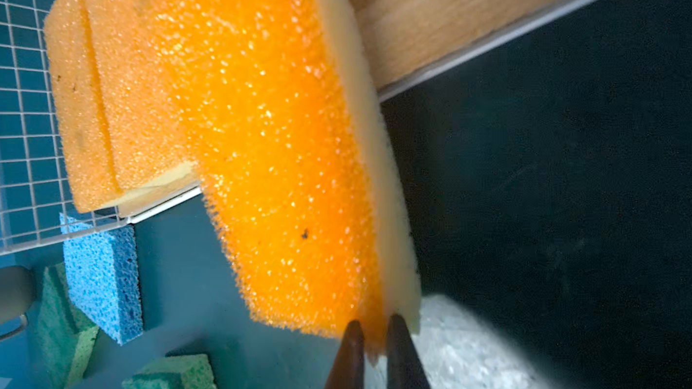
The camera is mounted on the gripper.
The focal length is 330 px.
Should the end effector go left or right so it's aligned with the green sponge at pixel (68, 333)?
Left.

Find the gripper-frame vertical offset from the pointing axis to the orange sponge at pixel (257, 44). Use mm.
Go 74 millimetres up.

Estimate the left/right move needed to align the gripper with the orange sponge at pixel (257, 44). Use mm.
It comes to 29 millimetres left.

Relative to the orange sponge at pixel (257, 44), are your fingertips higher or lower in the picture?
In the picture, the fingertips appear lower than the orange sponge at pixel (257, 44).

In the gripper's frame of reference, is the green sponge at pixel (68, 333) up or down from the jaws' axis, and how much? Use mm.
You'd move 168 millimetres down.

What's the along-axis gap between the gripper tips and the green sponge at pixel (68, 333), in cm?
Estimated 12.7 centimetres.

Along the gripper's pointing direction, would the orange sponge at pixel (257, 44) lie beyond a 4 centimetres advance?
no

